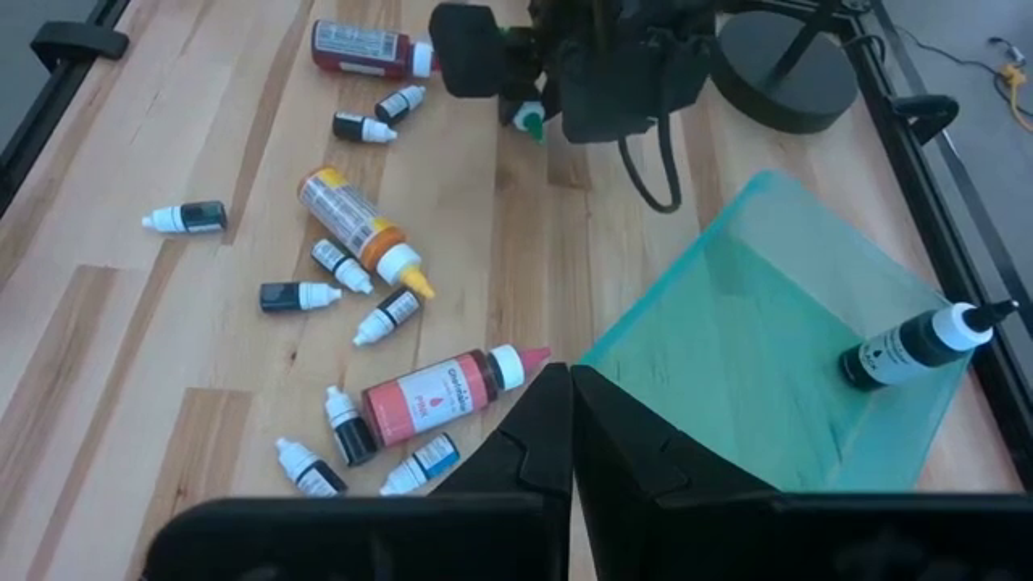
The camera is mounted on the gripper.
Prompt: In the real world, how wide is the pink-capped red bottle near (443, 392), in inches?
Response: 1.3 in, roughly.

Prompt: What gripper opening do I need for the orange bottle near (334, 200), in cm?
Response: I'd say 3.1 cm.

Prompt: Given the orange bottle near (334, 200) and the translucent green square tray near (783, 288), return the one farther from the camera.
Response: It would be the translucent green square tray.

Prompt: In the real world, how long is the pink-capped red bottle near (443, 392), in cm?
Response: Best guess, 12.2 cm.

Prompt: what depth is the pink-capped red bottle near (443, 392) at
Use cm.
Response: That's 30.6 cm.

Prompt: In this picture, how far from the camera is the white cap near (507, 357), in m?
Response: I'd say 0.327 m.

